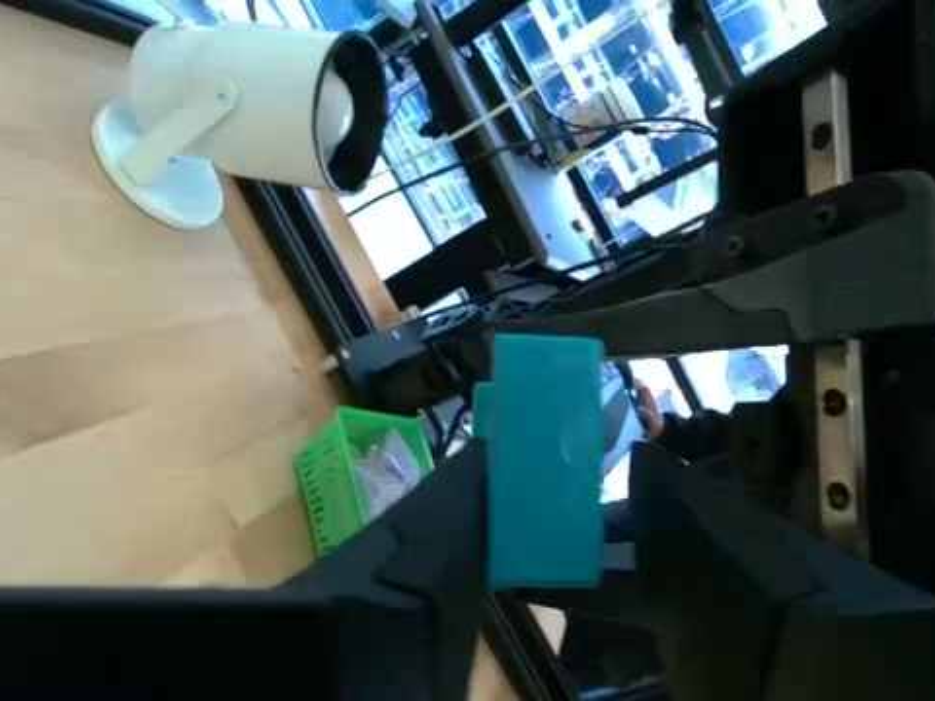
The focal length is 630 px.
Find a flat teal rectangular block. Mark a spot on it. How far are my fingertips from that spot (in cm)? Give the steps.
Where the fingertips would meet: pixel (559, 467), depth ≈ 11.0 cm
Flat teal rectangular block: pixel (548, 462), depth ≈ 9.1 cm
Ahead = object depth - fingertip depth = 9.1 - 11.0 = -1.9 cm
Right of the fingertips ≈ -0.3 cm
Down from the fingertips ≈ -0.4 cm
Distance = √(ahead² + right² + down²) = √((-1.9)² + (-0.3)² + (-0.4)²) = 2.0 cm
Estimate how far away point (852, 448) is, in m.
0.14
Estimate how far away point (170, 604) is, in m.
0.04
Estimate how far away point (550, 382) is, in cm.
9.3
